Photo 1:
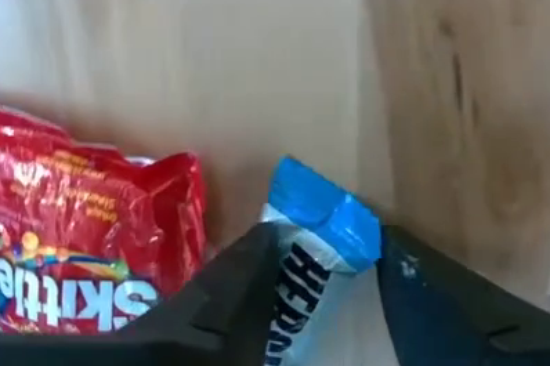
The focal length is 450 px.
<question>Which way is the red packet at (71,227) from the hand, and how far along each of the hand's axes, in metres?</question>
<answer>left 0.059, up 0.010 and back 0.009</answer>
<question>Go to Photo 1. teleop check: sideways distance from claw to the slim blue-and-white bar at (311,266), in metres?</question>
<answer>left 0.006</answer>
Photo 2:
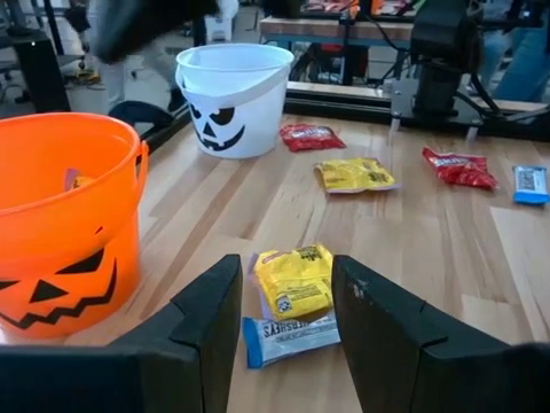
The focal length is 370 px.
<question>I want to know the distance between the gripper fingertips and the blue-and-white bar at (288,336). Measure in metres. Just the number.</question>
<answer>0.143</answer>
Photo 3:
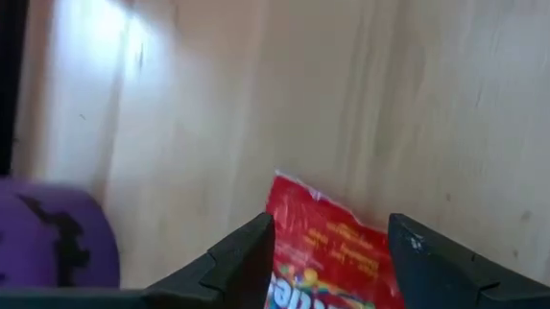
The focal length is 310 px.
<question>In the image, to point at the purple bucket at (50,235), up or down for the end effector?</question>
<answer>down</answer>
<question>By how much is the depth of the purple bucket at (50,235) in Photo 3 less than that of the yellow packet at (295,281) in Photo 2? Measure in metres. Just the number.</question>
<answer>0.118</answer>
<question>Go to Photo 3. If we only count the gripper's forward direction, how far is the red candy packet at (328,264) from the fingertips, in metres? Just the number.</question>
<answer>0.007</answer>
